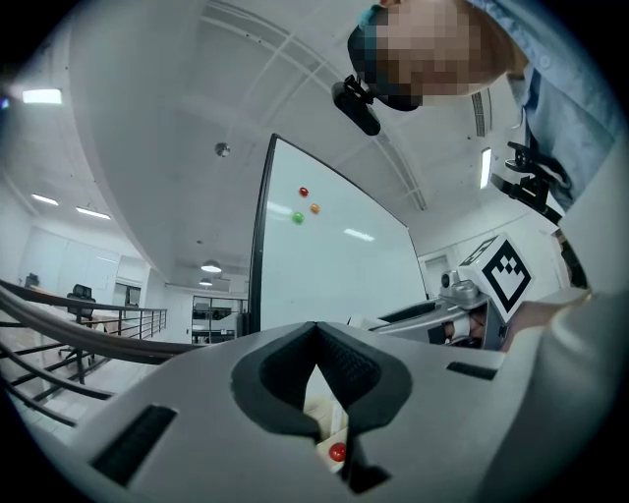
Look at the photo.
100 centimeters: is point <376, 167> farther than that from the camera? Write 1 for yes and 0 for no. 1
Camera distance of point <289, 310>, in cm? 27.4 centimeters
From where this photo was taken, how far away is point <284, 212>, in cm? 35.0 centimeters
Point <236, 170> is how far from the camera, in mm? 2216 millimeters
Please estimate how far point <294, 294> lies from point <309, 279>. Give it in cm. 5.2 centimeters
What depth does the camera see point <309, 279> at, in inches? 13.0 inches
